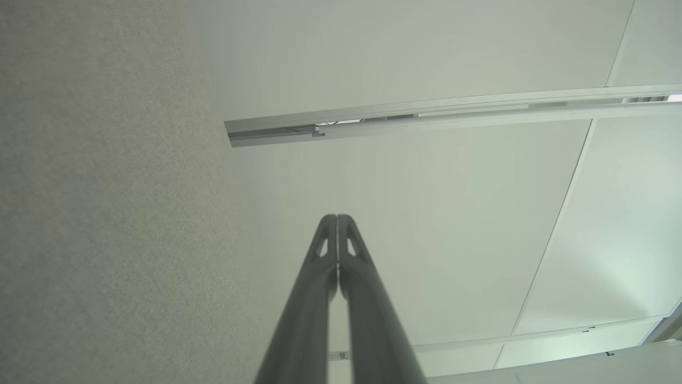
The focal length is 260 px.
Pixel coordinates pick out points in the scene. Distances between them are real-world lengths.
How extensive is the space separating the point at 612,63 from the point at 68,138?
1059mm

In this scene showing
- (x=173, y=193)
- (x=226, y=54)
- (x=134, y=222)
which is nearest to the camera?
(x=134, y=222)

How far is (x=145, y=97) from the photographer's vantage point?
191 millimetres

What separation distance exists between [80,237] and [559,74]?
943 millimetres

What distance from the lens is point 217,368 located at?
25.2 cm

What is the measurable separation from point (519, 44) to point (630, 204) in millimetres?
742

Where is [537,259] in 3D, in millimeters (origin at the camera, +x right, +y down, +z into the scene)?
(725, 212, 946)

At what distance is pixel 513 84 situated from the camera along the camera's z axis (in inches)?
25.90

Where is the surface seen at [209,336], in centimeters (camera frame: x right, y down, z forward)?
(-12.7, 12.8, 24.4)

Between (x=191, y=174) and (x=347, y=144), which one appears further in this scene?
(x=347, y=144)

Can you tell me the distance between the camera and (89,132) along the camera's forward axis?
142 mm

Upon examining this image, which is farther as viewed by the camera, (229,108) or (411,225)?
(411,225)

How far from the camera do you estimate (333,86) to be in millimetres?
635

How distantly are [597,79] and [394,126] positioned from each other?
1.847 ft

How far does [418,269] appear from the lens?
3.069 ft

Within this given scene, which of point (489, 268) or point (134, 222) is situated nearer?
point (134, 222)

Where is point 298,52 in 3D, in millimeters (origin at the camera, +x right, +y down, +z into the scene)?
(-101, -346, 595)

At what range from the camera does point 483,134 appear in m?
0.72

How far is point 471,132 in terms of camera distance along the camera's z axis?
0.72 metres

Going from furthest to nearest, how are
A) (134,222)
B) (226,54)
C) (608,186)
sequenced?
(608,186), (226,54), (134,222)

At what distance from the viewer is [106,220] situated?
0.489 feet

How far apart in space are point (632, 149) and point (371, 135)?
2.735ft
